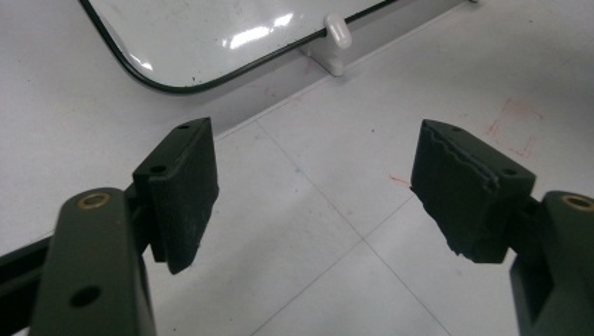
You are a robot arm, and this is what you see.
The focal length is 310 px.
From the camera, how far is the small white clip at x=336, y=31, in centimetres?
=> 18.3
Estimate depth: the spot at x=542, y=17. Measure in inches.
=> 10.6
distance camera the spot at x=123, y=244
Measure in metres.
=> 0.062
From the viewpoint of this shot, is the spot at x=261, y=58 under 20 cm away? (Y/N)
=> Y
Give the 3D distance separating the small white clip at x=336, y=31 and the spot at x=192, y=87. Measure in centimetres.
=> 9.2
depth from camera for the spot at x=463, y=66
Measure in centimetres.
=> 22.6
